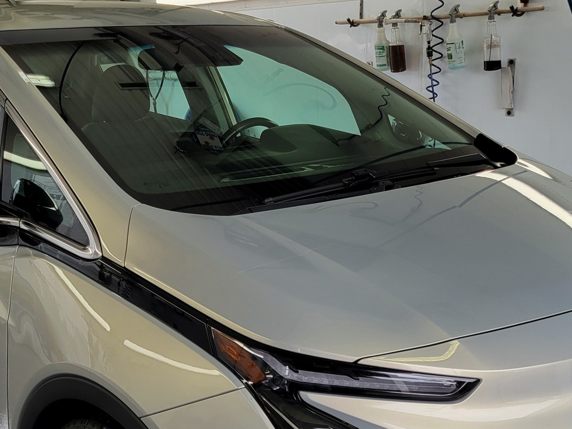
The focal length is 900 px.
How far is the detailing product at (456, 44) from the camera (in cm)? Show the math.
Edges: (452, 17), (456, 69)
Physical span: about 27.4 cm
Span in the image = sqrt((456 - 452)^2 + (69 - 17)^2) = 52 px
Depth = focal length * physical span / span in the image = 900 * 27.4 / 52 = 474.2 cm
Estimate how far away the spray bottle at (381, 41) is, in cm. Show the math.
Edges: (382, 12), (383, 71)
Physical span: about 34.1 cm
Span in the image = sqrt((383 - 382)^2 + (71 - 12)^2) = 59 px
Depth = focal length * physical span / span in the image = 900 * 34.1 / 59 = 520.2 cm
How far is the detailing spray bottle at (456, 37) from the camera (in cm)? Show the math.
Edges: (454, 5), (459, 69)
Physical span: about 34.0 cm
Span in the image = sqrt((459 - 454)^2 + (69 - 5)^2) = 64 px
Depth = focal length * physical span / span in the image = 900 * 34.0 / 64 = 478.1 cm
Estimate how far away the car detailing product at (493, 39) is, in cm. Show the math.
Edges: (492, 14), (492, 71)
Physical span: about 28.4 cm
Span in the image = 71 - 14 = 57 px
Depth = focal length * physical span / span in the image = 900 * 28.4 / 57 = 448.4 cm
